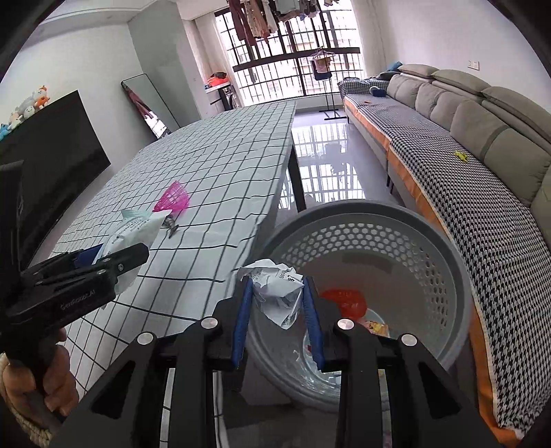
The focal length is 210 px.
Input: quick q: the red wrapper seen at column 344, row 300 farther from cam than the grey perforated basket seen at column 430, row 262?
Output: yes
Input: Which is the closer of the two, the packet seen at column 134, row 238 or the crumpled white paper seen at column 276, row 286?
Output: That's the crumpled white paper.
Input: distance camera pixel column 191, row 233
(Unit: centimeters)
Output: I'd say 27.7 centimeters.
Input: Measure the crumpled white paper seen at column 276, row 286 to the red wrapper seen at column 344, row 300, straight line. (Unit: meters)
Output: Close to 0.284 meters.
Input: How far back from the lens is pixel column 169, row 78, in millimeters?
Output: The camera is 1652 millimeters from pixel column 169, row 78.
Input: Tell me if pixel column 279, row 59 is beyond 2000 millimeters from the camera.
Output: yes
